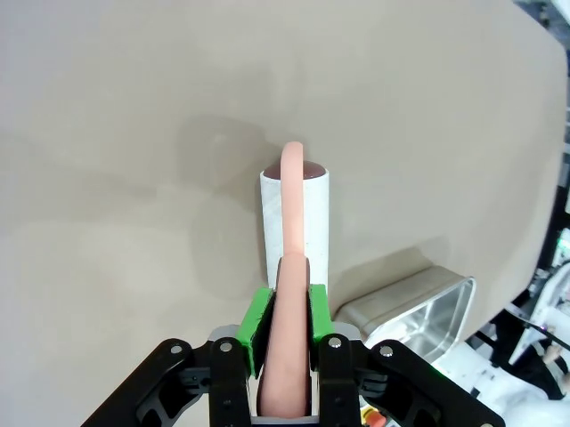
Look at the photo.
Camera-to-point at (498,165) range? Answer in a sentence.
It's 38.0 cm away.

Please estimate how far the point at (238,204) lies from the point at (150,384). Answer in a sentence.
The distance is about 15.3 cm.

What depth does the camera see the point at (430,77) at? Answer in a sentence.
I'd estimate 26.9 cm.

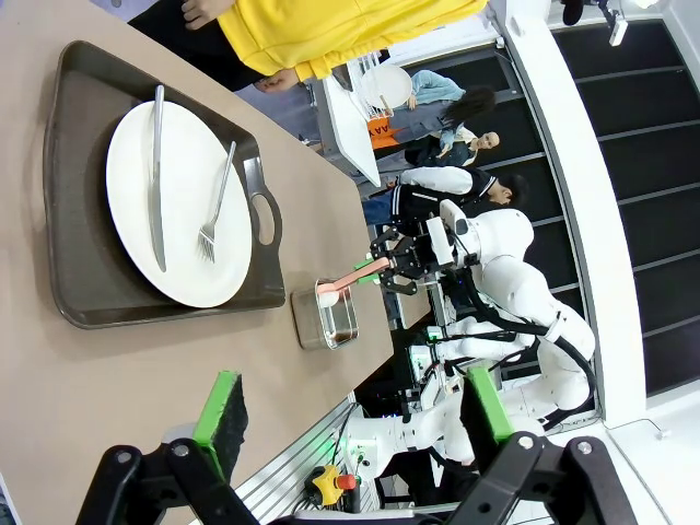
Camera-to-point at (154,418) range? Answer in a sentence.
It's 33.8 cm away.

Please estimate how far the point at (206,296) lies from the point at (186,282). Answer in a sentence.
The distance is about 3.0 cm.

What depth does the camera see the point at (667,459) at? Answer in a sentence.
I'd estimate 254.4 cm.

